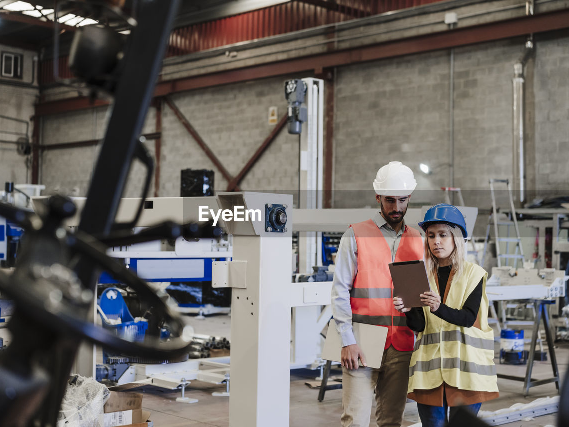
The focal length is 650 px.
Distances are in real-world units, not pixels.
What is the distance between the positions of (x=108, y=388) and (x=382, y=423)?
6.18 ft

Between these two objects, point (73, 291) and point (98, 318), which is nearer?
point (73, 291)

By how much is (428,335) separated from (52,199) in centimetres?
233

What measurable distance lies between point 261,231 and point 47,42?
55.1ft

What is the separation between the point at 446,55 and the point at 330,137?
8.71 feet

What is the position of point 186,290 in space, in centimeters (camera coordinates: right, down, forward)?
(-173, 135, 1156)

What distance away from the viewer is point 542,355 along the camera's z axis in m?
7.42

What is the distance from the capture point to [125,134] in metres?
1.02

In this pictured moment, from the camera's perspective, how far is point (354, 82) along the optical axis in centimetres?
1210

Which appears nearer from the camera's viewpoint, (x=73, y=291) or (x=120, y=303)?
(x=73, y=291)

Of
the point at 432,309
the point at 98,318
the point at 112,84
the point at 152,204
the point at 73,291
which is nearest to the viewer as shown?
the point at 73,291

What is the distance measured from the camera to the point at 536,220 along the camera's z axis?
9561 millimetres

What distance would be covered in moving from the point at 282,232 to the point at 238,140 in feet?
35.5

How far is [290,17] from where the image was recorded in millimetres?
13056

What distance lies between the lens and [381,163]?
11655 millimetres

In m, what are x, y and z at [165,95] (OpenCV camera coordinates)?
(-2.77, -2.74, 15.22)

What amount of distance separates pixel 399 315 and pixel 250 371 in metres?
0.75

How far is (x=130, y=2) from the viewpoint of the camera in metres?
1.29

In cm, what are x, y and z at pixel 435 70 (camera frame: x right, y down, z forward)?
(255, -242, 1108)

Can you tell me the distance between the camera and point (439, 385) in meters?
2.86

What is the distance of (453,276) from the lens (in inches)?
118

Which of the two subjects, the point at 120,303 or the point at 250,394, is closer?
the point at 250,394

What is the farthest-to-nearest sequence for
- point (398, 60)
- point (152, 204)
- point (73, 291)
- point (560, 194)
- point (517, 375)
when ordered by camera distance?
point (398, 60) > point (560, 194) > point (517, 375) > point (152, 204) > point (73, 291)
